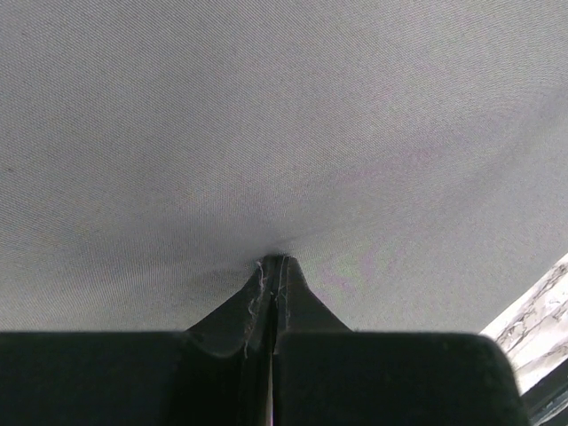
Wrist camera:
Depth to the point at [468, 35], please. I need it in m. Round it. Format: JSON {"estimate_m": 0.12}
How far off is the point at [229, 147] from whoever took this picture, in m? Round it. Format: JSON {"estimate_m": 0.12}
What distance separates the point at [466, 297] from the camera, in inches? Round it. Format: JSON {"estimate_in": 7}
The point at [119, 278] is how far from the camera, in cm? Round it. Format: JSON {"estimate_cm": 14}
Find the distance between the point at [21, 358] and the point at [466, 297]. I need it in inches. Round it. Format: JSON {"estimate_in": 7}
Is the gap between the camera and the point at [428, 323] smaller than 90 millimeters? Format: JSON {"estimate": false}
